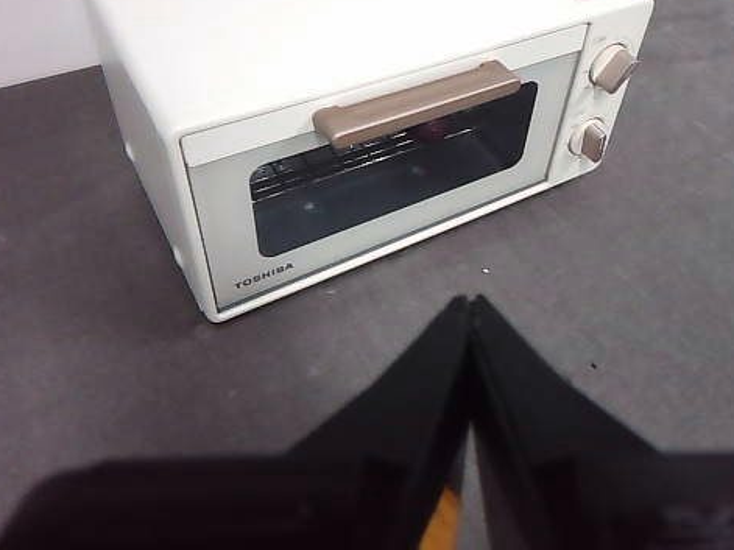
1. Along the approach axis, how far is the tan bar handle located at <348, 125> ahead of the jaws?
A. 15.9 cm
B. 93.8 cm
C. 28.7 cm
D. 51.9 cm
C.
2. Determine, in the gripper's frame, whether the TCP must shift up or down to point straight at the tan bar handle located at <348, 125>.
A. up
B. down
B.
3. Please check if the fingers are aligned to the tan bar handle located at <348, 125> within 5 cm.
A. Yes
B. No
B.
